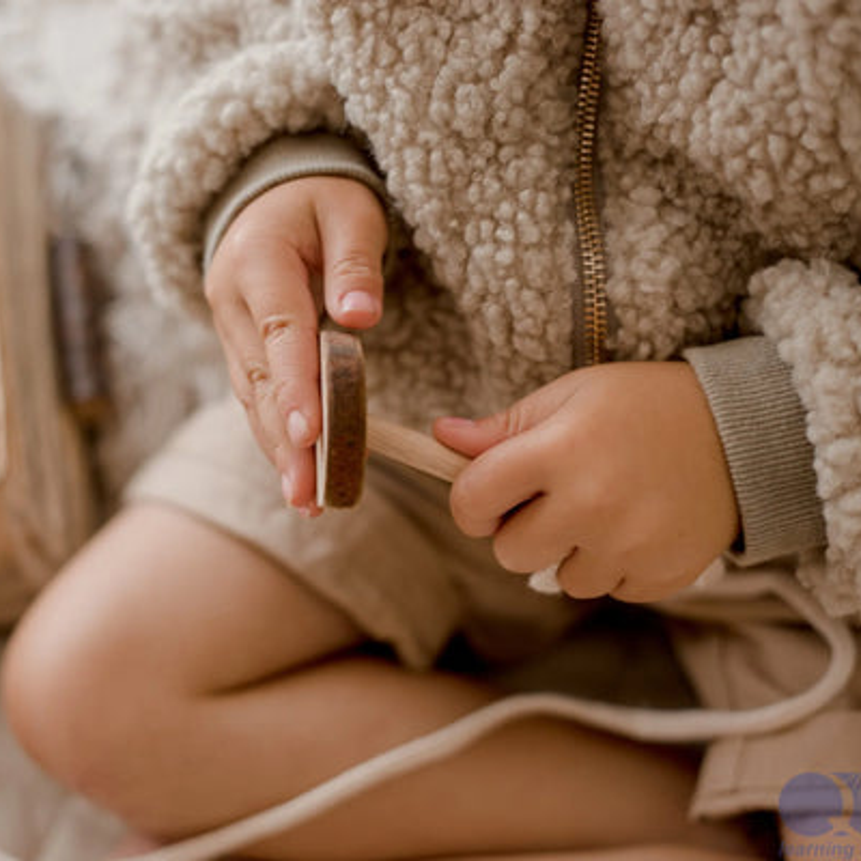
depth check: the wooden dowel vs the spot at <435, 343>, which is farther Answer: the spot at <435, 343>
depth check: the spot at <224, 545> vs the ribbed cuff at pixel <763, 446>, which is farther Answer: the spot at <224, 545>
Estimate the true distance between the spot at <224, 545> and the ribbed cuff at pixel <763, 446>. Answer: 18.9 cm
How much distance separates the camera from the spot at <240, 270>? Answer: 41.0 cm
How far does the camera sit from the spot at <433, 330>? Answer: 46.1 cm
